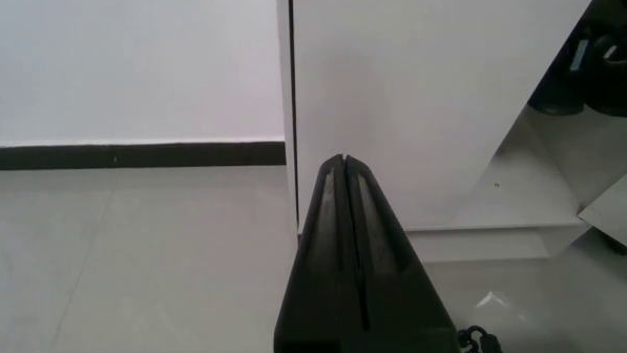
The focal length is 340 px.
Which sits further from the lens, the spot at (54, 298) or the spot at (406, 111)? the spot at (54, 298)
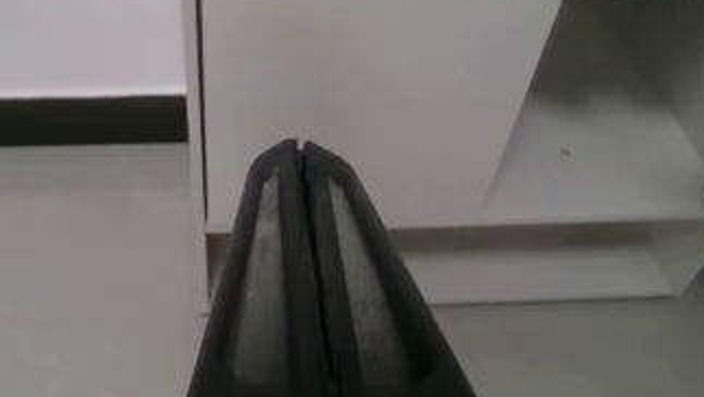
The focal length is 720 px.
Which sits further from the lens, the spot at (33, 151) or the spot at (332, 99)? the spot at (33, 151)
